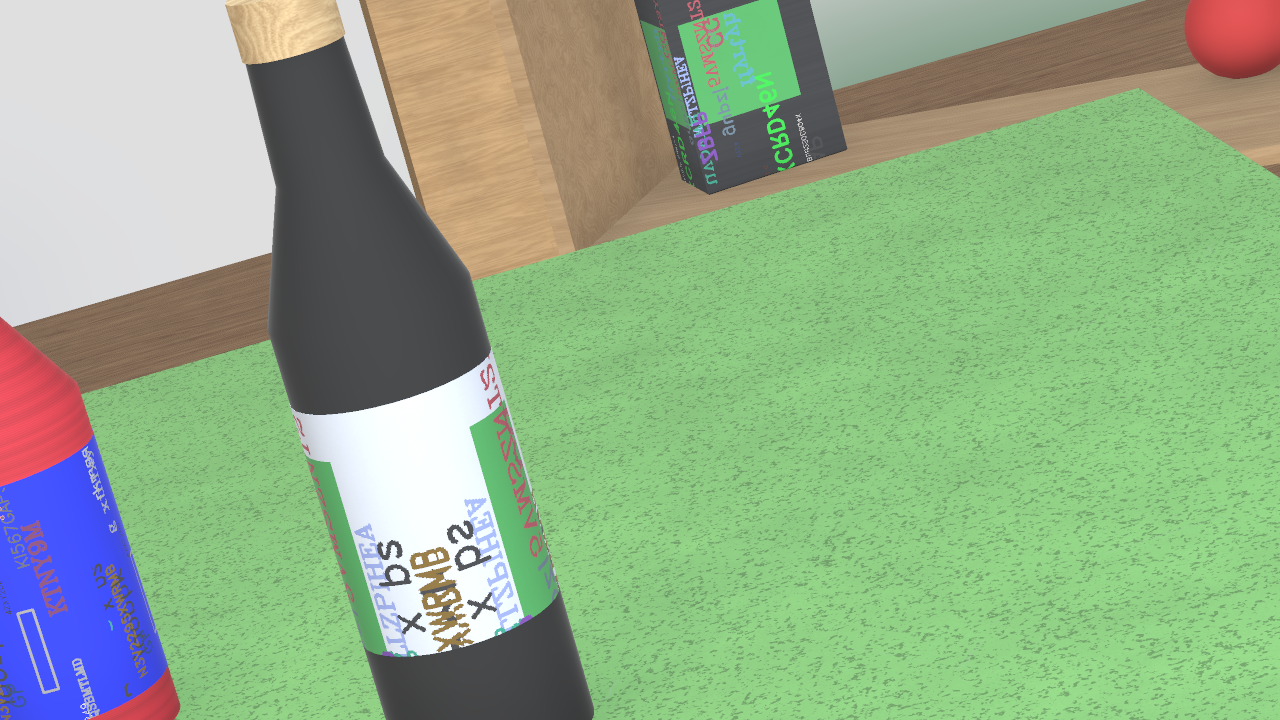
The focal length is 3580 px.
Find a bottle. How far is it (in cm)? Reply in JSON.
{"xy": [399, 402], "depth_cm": 100.0}
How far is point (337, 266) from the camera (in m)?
0.996
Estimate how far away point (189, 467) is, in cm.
142.7
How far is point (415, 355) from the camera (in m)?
0.999
